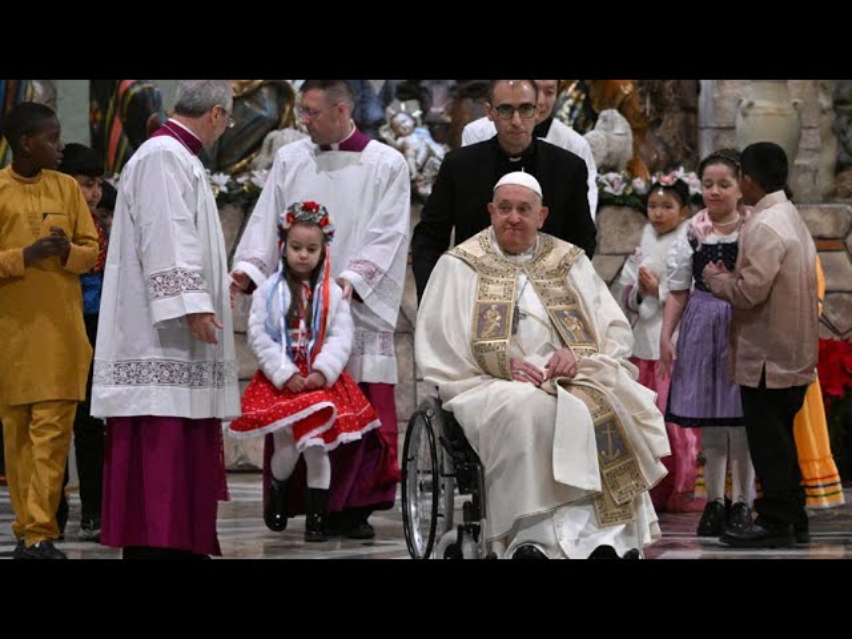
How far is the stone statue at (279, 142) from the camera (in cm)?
1981.2
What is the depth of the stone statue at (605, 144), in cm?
1923.4
